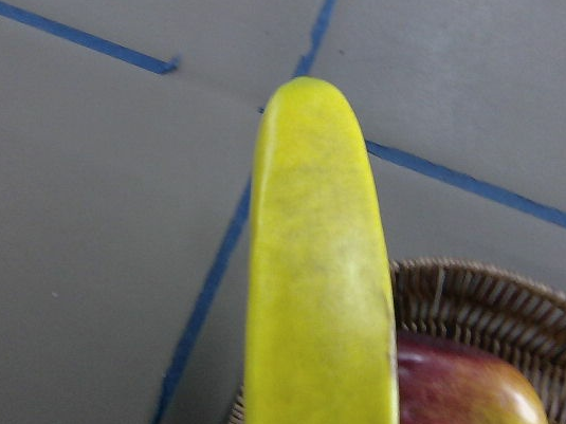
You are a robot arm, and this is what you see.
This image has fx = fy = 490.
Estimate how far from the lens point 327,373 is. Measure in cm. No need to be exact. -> Somewhere near 11 centimetres.
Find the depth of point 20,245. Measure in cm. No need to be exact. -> I'd say 33 centimetres.
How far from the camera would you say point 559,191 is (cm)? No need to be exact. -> Estimated at 32 centimetres.
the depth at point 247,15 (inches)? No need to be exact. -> About 14 inches.
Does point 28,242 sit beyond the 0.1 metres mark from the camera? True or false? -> true
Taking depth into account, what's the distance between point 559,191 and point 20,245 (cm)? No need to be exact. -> About 36 centimetres.
